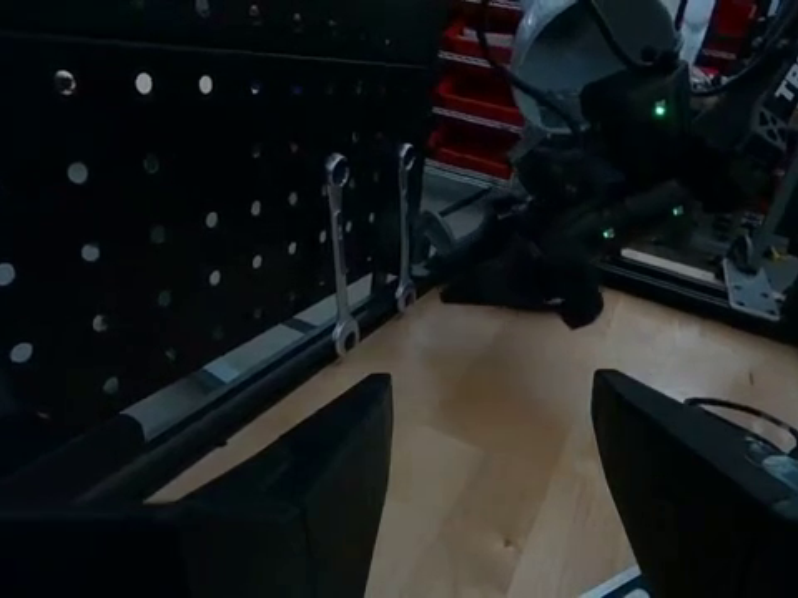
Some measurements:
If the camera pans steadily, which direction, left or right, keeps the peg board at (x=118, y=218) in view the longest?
left
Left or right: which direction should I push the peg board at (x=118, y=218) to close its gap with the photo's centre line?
right
